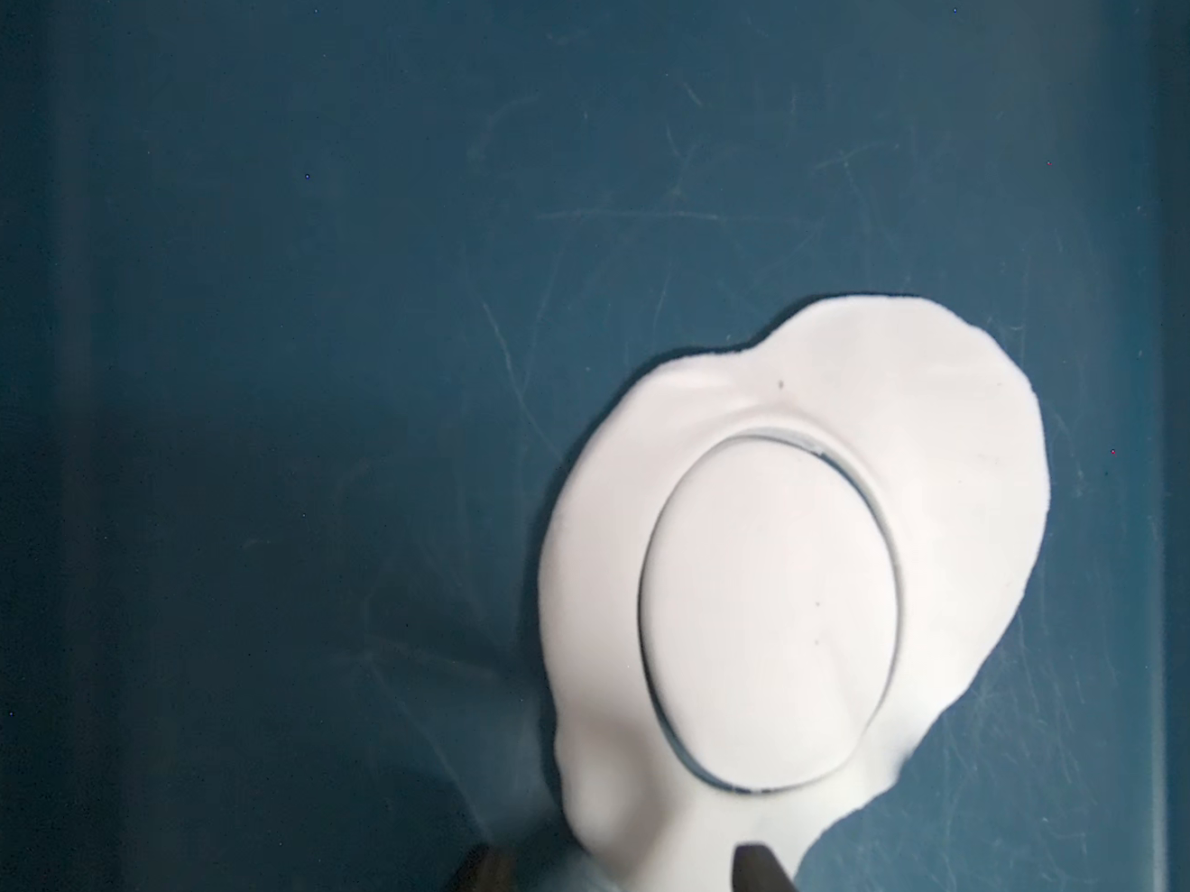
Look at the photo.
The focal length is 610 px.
From the lens, the blue board is about 0.088 m away.
In reality, the single dough is 0.135 m wide.
The camera is separated from the single dough by 0.141 m.
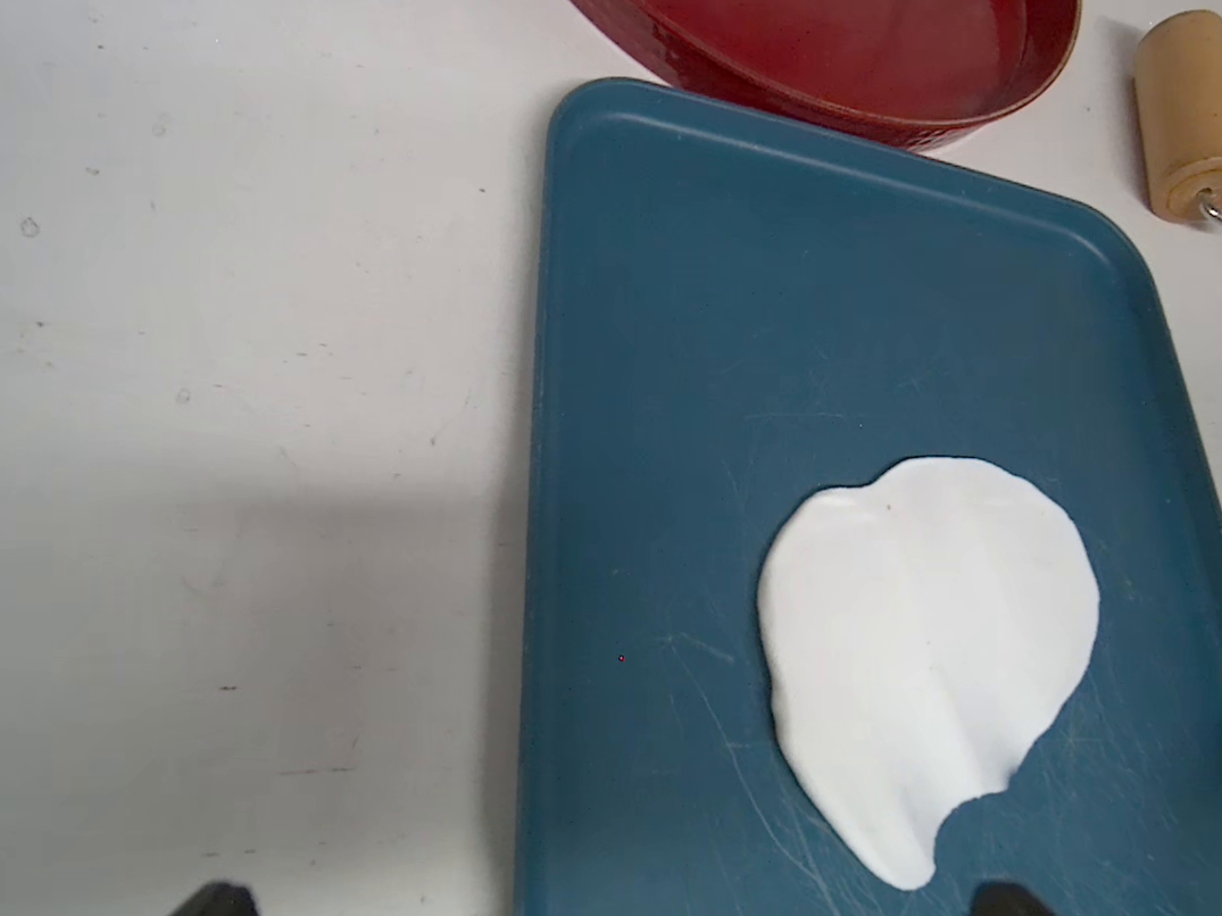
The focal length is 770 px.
From the lens, the board is about 0.250 m away.
In reality, the dough is 0.101 m wide.
The camera is separated from the dough by 0.238 m.
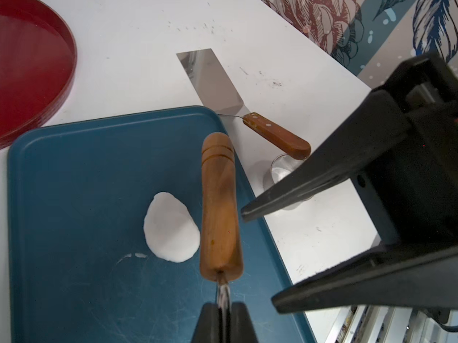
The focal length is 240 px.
From the lens, the red tray is about 0.358 m away.
The camera is separated from the steel spatula by 0.431 m.
